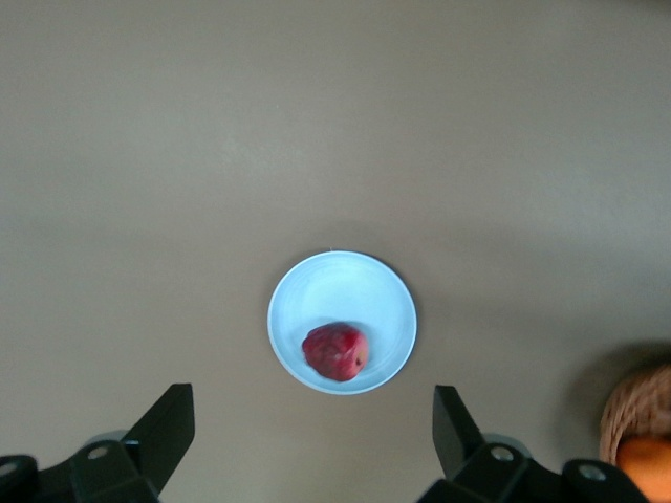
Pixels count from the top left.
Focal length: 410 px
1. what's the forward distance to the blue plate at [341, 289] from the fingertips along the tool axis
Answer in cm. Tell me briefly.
It's 39.1 cm.
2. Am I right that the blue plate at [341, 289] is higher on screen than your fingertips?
Yes.
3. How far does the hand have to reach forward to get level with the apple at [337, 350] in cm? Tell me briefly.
Roughly 34.2 cm.
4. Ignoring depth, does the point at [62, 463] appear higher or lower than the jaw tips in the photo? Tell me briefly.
The point at [62, 463] is lower in the photo.
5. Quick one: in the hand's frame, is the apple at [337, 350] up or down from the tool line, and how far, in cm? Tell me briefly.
It's 8.7 cm down in the gripper's frame.
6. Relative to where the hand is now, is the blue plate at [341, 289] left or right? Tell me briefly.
Right!
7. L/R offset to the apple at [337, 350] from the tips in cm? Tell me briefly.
About 0.7 cm to the right, I think.
